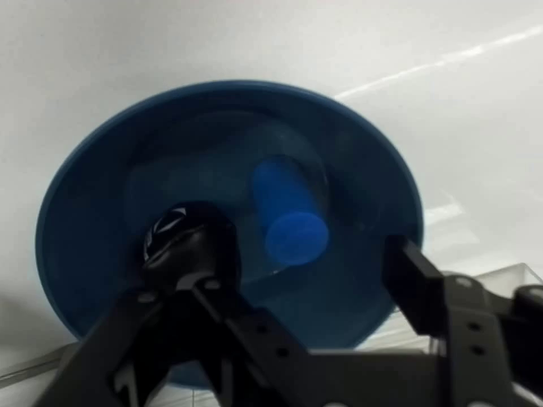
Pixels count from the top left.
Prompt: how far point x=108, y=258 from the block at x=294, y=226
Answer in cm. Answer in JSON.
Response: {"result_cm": 10.6}

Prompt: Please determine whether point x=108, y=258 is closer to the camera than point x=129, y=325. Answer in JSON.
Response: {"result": false}

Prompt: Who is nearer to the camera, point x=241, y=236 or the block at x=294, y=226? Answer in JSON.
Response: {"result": "block at x=294, y=226"}

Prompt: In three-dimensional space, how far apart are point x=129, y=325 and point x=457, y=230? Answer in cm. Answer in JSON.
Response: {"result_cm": 24.6}

